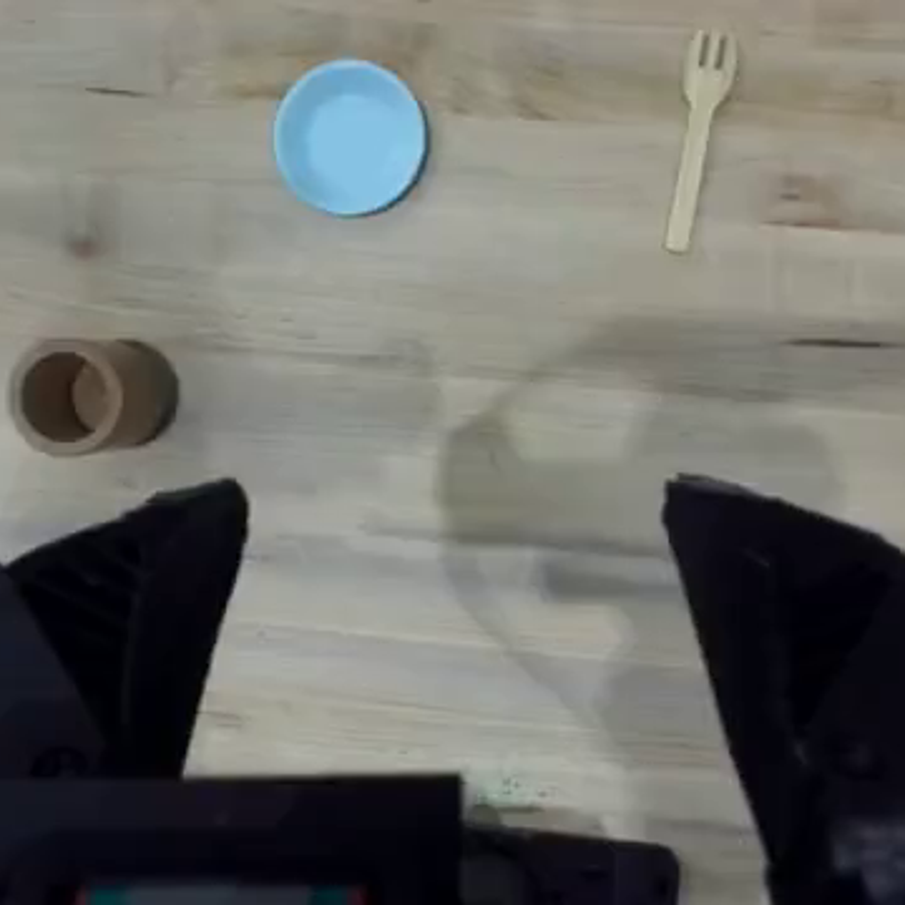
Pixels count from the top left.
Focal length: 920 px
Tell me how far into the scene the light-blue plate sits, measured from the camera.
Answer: 19.0 in
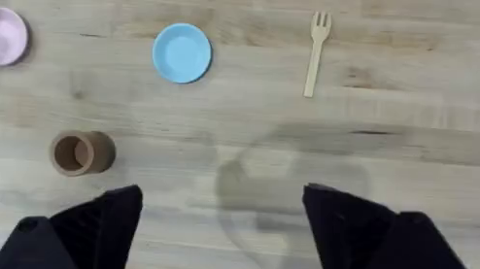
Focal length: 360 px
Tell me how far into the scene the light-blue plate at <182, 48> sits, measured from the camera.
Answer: 19.0 in
